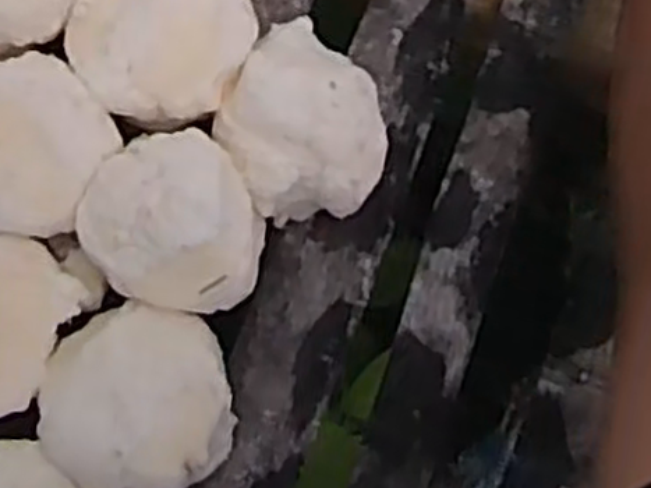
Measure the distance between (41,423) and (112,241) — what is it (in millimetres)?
74

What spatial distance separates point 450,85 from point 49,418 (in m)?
0.230

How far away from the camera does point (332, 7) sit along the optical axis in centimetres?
52.3

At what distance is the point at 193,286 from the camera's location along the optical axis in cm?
38.8

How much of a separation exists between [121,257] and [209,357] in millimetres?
50

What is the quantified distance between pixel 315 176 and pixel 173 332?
83 millimetres

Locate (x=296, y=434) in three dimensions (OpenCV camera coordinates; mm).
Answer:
(-13, 79, 443)

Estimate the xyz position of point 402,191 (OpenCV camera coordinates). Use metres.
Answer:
(0.032, -0.023, 0.472)

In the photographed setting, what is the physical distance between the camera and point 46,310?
388 mm

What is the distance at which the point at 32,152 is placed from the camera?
1.244 ft

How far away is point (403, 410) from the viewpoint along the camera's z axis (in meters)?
0.450

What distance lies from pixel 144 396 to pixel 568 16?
262 mm

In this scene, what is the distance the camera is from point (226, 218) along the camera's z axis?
15.46 inches

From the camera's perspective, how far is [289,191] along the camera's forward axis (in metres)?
0.416

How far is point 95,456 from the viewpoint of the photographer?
37.6 cm

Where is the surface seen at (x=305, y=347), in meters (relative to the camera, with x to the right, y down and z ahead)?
(-0.009, 0.044, 0.447)

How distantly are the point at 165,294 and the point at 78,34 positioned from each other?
0.109m

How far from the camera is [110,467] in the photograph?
0.373 m
